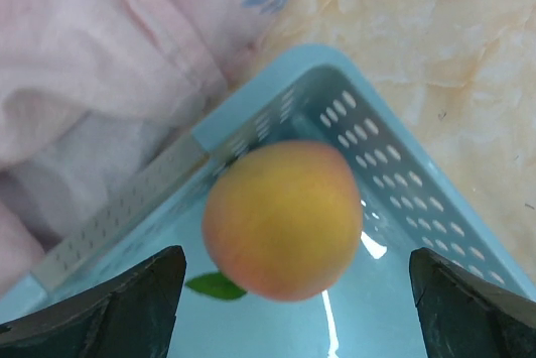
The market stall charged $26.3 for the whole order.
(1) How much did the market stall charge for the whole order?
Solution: The stall charged $26.3.
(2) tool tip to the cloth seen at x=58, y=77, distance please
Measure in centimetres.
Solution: 12.3 cm
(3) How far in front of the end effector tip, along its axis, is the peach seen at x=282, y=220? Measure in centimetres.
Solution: 1.7 cm
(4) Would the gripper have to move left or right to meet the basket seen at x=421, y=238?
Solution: right
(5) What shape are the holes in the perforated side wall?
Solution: The holes are small elongated ovals.
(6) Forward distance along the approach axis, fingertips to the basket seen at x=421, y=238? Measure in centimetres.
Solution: 5.1 cm
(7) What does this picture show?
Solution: A peach-like fruit with a green leaf sits in a light blue basket, with pinkish cloth beside it and dark gripper fingers at the bottom edge.
